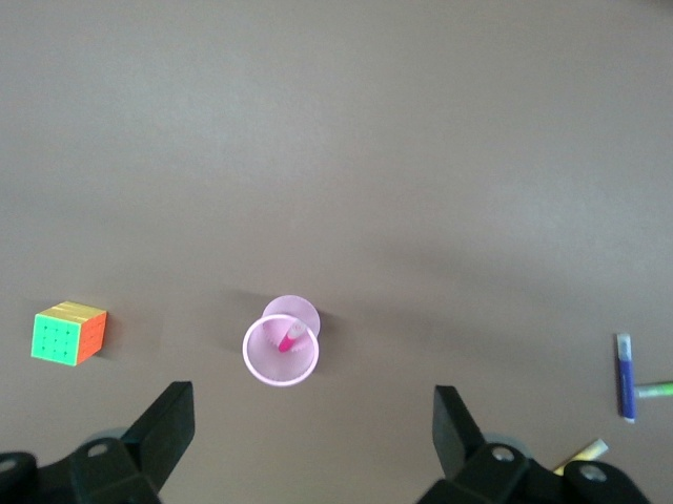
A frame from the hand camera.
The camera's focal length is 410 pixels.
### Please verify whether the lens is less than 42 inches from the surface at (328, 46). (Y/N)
Y

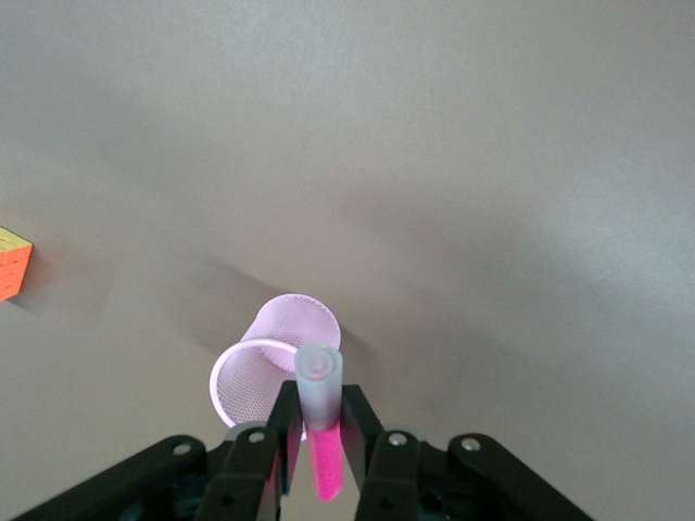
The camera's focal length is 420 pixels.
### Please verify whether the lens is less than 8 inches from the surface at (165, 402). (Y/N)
N

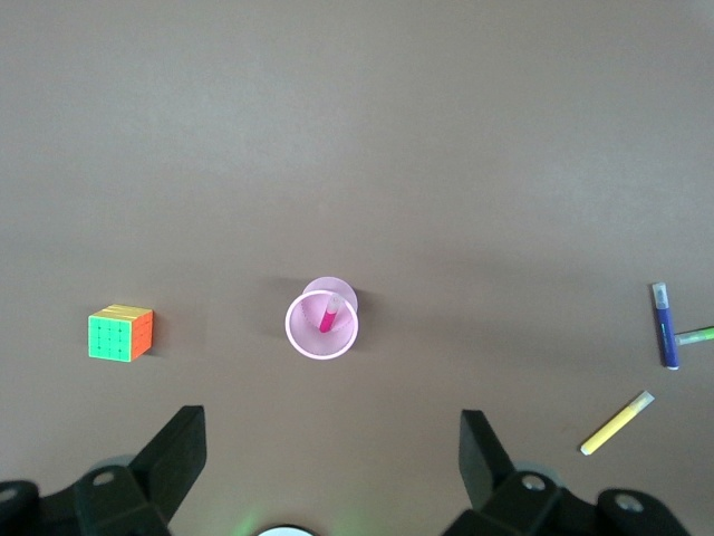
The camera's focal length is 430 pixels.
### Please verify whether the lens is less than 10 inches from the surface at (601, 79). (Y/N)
N

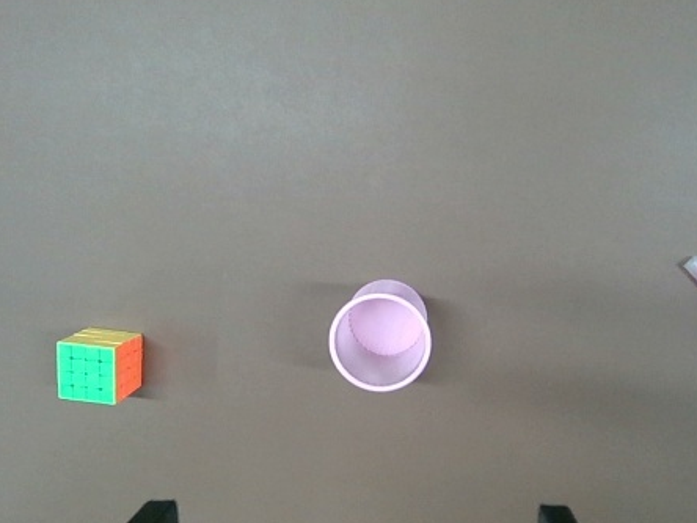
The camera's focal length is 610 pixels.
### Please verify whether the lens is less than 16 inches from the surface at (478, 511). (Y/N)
N

